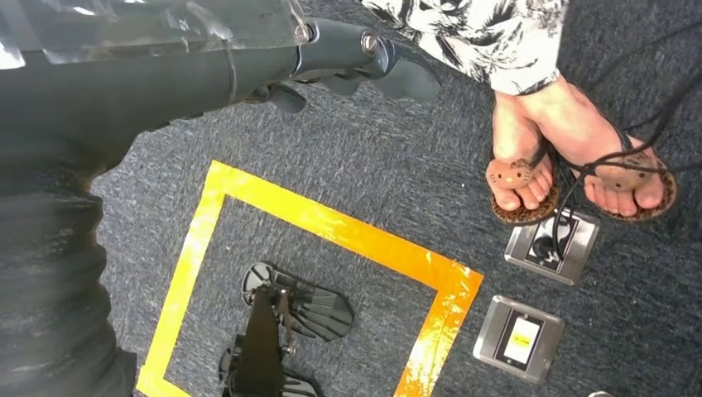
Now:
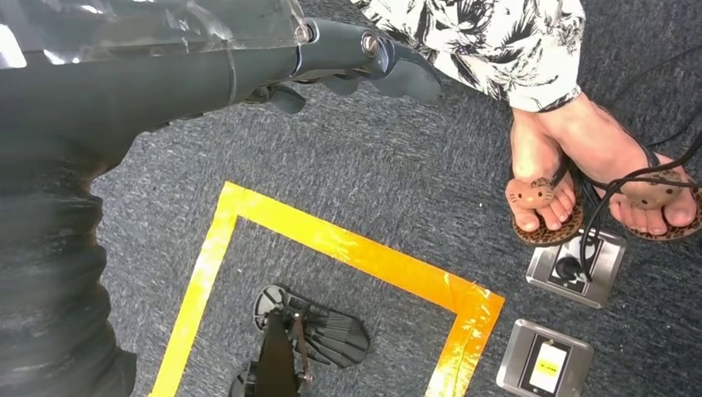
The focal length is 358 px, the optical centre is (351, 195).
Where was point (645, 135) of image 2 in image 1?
[623, 118]
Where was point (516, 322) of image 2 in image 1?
[494, 298]
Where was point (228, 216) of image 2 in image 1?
[216, 194]
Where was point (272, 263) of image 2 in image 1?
[260, 241]
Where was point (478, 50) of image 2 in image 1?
[460, 32]
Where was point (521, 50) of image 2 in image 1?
[502, 32]
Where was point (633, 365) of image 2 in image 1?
[600, 338]
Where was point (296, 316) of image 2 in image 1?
[283, 292]
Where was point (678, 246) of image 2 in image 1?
[648, 226]
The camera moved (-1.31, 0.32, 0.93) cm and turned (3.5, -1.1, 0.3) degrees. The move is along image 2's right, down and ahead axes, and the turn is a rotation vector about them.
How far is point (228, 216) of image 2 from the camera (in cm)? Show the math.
Same point in image 1: (216, 194)
Lens distortion: small
Without the rotation = (216, 194) rotated by (-3.5, 1.1, -0.3) degrees = (224, 217)
Parallax in x = 224 - 228 = -4 px, too small to triangulate
Depth ~ 67.8 cm
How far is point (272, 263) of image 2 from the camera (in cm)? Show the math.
Same point in image 1: (260, 241)
Lens distortion: small
Without the rotation = (260, 241) rotated by (-3.5, 1.1, -0.3) degrees = (267, 264)
Parallax in x = 267 - 272 = -5 px, too small to triangulate
Depth ~ 64.7 cm
